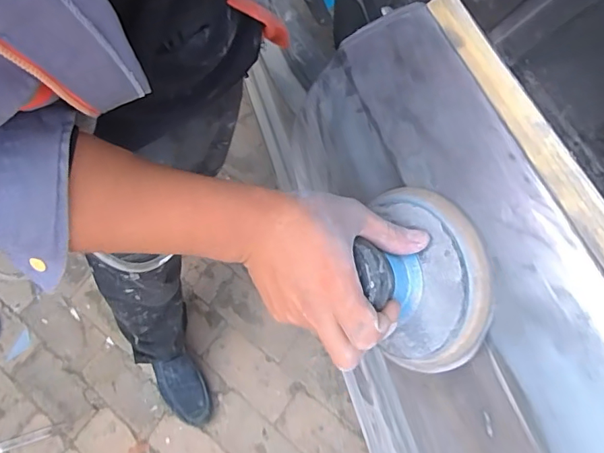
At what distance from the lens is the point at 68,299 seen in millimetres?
1270

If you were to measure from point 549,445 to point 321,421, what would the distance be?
916 millimetres

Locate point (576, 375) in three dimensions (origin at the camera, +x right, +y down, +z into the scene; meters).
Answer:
(0.168, 0.090, 0.349)

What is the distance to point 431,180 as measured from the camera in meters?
0.421

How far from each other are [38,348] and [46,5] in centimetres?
121.6

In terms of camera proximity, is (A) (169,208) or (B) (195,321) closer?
(A) (169,208)

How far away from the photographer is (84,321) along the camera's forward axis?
126.1 cm

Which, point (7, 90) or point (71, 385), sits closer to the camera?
point (7, 90)

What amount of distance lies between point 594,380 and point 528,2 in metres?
0.250

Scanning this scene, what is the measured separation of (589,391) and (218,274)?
1.057 m

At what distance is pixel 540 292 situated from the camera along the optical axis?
36.3cm

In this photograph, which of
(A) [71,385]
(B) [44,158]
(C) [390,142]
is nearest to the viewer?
(B) [44,158]

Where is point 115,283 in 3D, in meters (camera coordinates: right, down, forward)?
(-0.329, 0.097, 0.846)

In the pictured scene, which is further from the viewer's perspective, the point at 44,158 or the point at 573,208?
the point at 573,208

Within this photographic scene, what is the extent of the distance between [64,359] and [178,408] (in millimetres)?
327

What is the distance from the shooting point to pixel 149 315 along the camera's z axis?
0.955 metres

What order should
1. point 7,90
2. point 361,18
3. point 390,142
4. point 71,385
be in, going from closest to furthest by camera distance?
1. point 7,90
2. point 390,142
3. point 361,18
4. point 71,385

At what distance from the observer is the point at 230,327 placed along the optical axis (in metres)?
1.284

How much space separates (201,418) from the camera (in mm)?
1172

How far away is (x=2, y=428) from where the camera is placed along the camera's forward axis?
3.794 ft

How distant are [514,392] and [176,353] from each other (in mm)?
839

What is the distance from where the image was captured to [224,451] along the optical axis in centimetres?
118.0

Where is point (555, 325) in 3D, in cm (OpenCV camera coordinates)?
(16.1, 6.1, 35.8)
